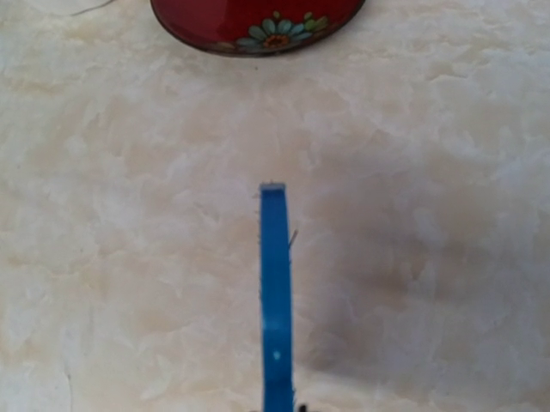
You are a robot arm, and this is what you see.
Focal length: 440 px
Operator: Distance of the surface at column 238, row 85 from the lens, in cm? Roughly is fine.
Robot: About 28 cm
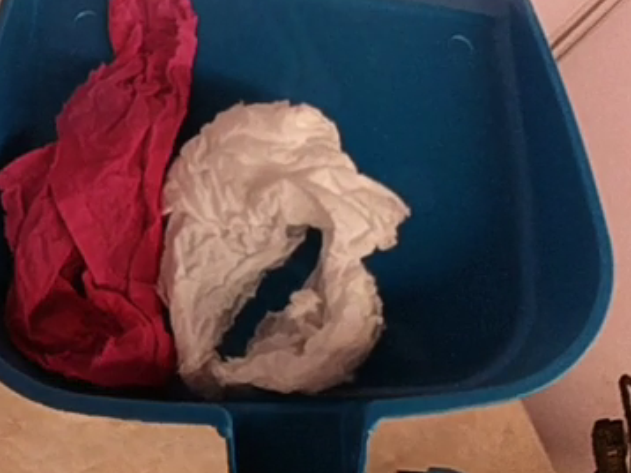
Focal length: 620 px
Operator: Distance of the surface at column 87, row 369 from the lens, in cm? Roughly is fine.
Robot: About 9 cm
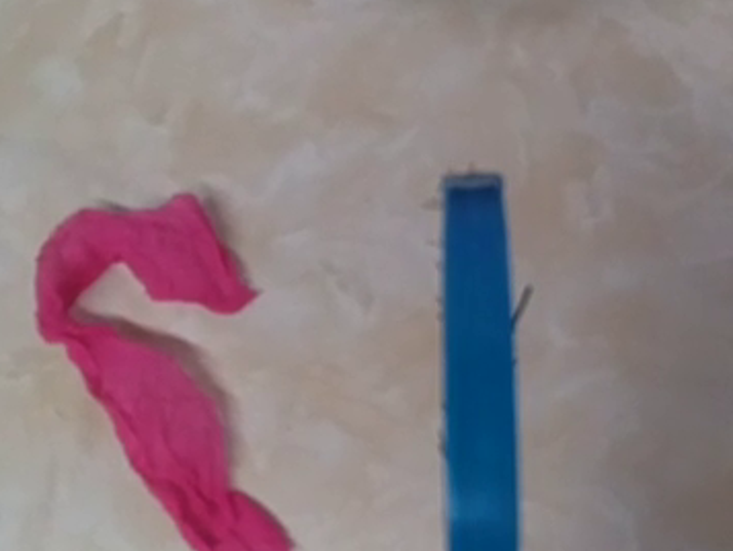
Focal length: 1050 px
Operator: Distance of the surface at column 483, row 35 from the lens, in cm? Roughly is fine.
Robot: About 29 cm
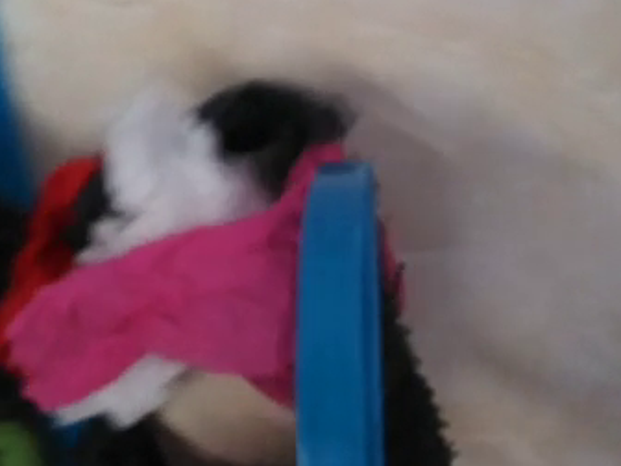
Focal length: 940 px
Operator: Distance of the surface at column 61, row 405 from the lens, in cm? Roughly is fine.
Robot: About 16 cm
